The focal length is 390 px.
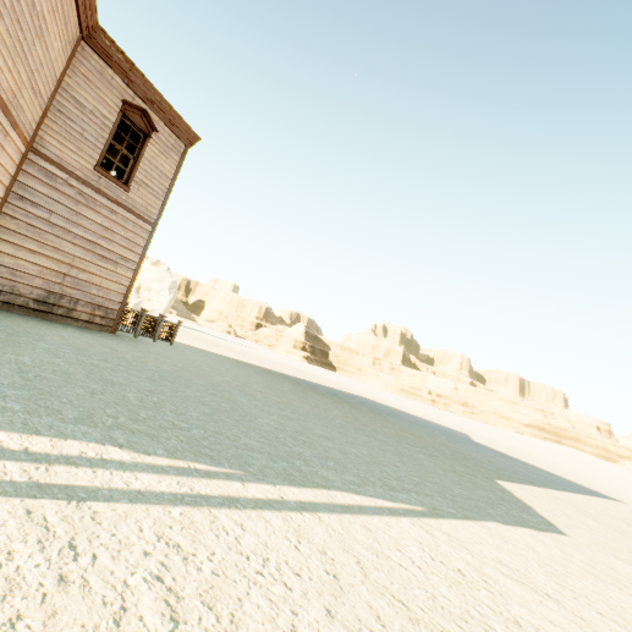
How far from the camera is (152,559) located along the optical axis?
79.6 inches

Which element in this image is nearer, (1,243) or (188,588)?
(188,588)

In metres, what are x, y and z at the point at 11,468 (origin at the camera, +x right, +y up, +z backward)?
(-1.87, -0.93, -2.35)

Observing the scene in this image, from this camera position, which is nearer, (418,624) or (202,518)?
(418,624)

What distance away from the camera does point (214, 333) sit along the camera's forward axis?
72.8 meters

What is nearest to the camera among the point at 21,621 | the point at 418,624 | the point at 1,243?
the point at 21,621

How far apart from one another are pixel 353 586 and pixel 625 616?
284 cm

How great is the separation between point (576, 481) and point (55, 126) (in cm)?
2204

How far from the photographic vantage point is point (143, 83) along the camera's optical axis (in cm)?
1024

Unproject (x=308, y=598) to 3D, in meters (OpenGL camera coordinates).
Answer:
(-0.05, -1.51, -2.20)

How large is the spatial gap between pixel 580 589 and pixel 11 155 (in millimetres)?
11073

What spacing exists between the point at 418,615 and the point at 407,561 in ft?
2.33

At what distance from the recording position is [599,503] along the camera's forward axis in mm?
11994

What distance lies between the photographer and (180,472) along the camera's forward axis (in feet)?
10.6

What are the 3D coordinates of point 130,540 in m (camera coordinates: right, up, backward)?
(-1.00, -1.19, -2.10)

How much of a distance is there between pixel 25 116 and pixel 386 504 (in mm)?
9497

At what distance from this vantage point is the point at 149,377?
693cm

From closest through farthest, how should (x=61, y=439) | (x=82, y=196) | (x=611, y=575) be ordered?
(x=61, y=439)
(x=611, y=575)
(x=82, y=196)

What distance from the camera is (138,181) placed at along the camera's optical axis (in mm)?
11219

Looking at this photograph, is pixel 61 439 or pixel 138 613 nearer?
pixel 138 613

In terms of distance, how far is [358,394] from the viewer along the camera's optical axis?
28572 millimetres

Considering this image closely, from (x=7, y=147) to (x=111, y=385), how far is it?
18.7 feet

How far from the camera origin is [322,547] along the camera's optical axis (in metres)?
2.86
